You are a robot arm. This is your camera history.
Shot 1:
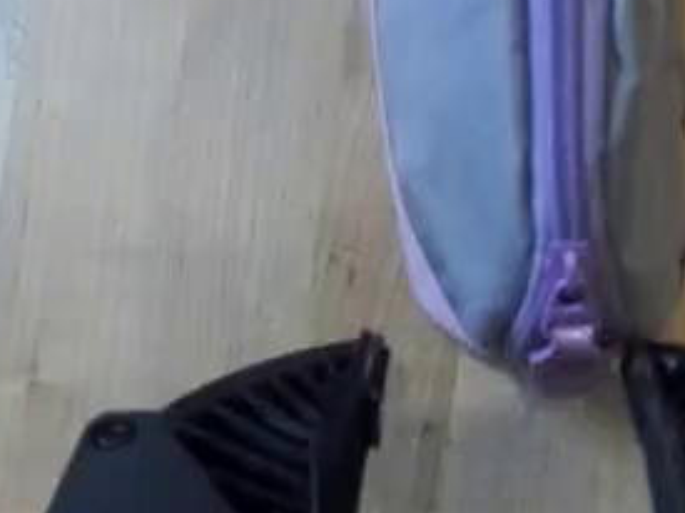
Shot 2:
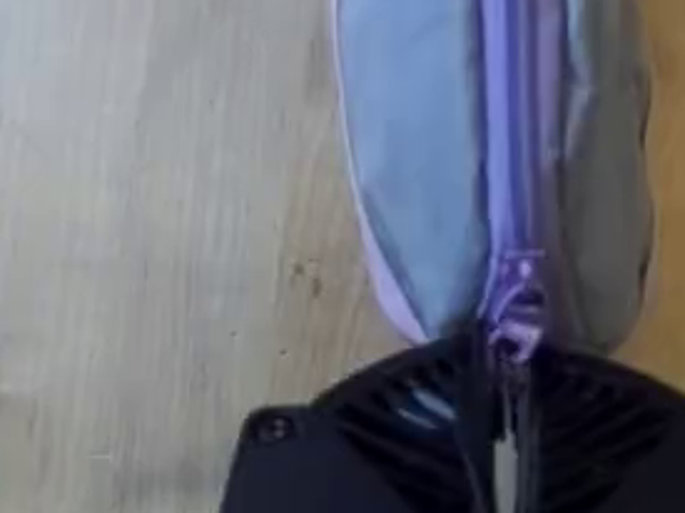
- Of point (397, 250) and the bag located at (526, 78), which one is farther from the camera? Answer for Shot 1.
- point (397, 250)
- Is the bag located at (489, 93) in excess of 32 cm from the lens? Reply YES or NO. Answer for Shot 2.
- NO
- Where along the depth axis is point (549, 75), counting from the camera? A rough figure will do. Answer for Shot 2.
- 19 cm
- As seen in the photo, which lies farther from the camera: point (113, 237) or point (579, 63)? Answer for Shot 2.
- point (113, 237)
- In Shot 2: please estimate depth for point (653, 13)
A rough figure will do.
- 28 cm
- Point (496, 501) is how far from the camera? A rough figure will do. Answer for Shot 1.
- 26 cm
